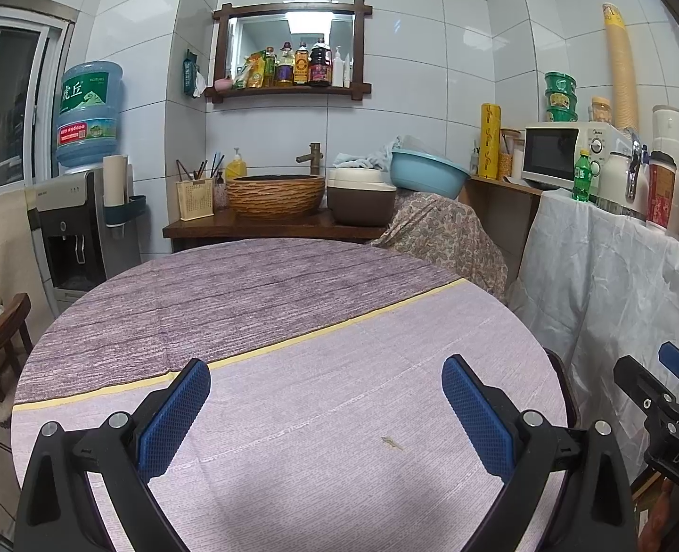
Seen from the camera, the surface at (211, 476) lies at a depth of 16.6 centimeters.
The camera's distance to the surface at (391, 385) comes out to 28.2 centimeters.
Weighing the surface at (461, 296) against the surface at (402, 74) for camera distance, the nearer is the surface at (461, 296).
